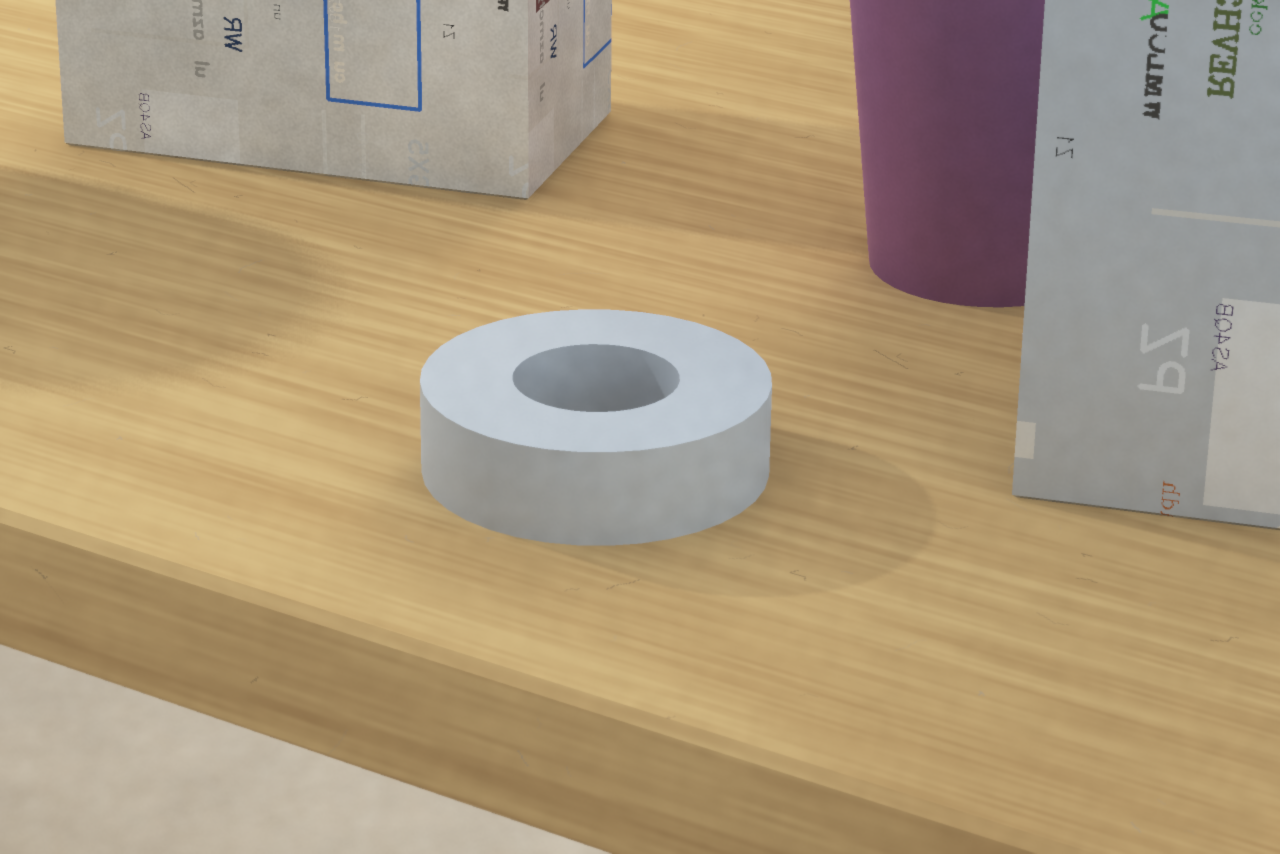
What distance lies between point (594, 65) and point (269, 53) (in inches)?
3.25

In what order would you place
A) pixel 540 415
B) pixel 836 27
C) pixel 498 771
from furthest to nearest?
pixel 836 27, pixel 540 415, pixel 498 771

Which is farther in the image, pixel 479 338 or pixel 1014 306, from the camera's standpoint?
pixel 1014 306

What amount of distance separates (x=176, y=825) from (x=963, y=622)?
112.2 cm

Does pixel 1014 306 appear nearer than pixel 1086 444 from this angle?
No

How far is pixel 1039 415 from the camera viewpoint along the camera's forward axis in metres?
0.61

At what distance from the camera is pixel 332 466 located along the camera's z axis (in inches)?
24.75

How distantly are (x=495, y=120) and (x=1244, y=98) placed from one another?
0.23 m

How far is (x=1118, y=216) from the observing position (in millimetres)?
591

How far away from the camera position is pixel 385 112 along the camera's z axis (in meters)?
0.76

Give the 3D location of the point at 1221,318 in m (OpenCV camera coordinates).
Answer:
(0.106, -0.020, 0.594)

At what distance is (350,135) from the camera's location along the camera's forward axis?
76.7cm

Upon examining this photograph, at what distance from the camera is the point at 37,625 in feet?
2.02

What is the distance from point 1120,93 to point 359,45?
0.23 metres

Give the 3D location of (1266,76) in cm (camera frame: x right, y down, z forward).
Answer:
(11.0, -6.2, 57.3)

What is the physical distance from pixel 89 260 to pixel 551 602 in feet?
0.63

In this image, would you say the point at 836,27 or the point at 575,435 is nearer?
the point at 575,435

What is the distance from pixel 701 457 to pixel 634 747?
73 mm

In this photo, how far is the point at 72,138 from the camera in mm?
789

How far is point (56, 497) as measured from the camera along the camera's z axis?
2.018ft

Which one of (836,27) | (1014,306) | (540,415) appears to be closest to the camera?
(540,415)

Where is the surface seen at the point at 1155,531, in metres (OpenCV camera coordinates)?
(0.096, 0.019, 0.608)

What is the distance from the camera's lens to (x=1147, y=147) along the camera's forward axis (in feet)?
1.92
